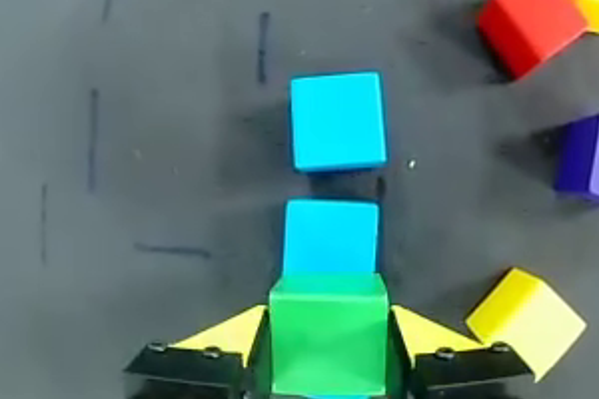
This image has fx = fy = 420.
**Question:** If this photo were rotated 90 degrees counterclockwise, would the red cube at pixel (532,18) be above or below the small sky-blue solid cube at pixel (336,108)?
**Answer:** Above

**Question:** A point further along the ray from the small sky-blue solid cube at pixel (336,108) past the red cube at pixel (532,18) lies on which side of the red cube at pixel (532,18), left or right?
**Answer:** Right

